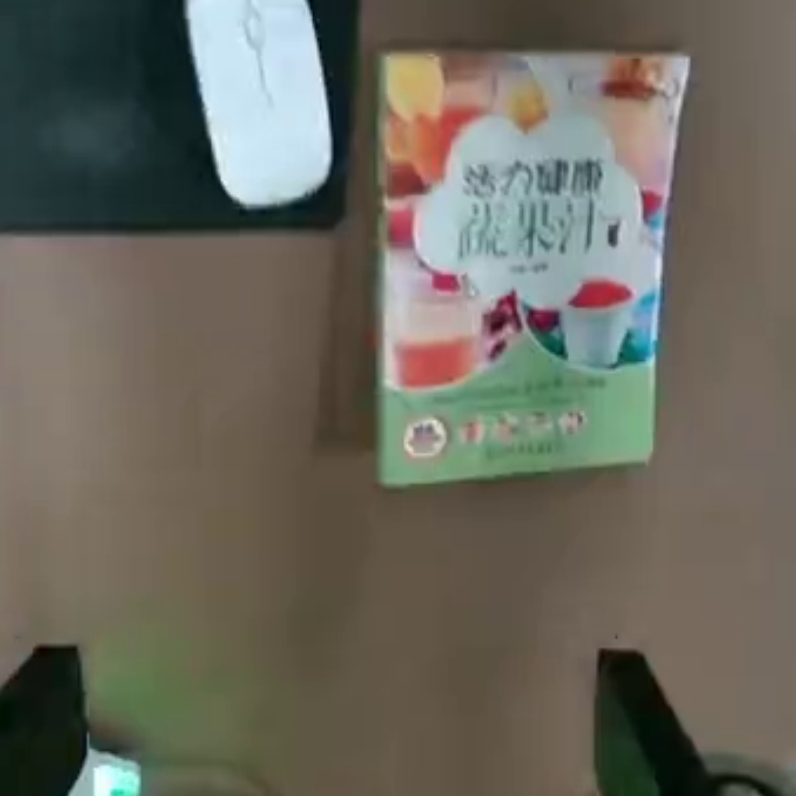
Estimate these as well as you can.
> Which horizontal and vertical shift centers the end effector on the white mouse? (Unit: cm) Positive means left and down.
(6.1, -17.1)
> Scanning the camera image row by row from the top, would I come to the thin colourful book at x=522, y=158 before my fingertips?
yes
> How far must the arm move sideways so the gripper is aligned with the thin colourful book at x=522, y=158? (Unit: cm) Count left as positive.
-7.2
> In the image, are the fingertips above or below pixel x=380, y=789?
above
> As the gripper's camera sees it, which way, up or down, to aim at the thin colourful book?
up
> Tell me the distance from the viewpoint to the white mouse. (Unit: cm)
41.2
